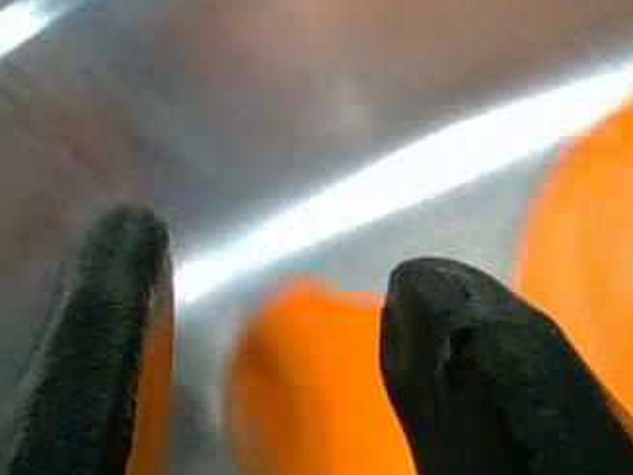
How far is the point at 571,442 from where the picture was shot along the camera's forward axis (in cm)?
6.5

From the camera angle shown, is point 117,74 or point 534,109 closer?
point 117,74

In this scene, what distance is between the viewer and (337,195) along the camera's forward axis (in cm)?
40.3

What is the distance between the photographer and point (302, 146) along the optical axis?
1.257ft

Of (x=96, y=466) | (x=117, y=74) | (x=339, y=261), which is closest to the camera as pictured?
(x=96, y=466)

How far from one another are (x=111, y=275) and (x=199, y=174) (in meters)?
0.296

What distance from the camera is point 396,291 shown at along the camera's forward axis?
98mm

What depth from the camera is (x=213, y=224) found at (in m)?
0.390

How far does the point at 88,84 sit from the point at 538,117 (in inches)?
8.79

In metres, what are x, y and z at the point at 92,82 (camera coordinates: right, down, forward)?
(-0.095, -0.066, 0.317)

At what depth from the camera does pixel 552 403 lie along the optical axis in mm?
69

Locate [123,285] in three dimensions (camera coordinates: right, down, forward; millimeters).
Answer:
(-20, 5, 77)

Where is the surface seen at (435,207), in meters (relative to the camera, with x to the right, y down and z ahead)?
(0.058, -0.016, 0.401)

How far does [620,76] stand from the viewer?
39.8 cm

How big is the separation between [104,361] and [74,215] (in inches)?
11.47

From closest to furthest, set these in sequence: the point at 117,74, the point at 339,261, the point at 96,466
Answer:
the point at 96,466, the point at 117,74, the point at 339,261

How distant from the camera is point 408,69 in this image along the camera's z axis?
375mm

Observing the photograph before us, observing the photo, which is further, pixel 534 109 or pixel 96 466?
pixel 534 109

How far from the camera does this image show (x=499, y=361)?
0.241 feet

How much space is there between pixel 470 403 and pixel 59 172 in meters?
0.287

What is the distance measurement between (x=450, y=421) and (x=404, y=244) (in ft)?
1.033

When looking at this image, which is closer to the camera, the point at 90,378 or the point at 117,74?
the point at 90,378

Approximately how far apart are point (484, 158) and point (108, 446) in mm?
363
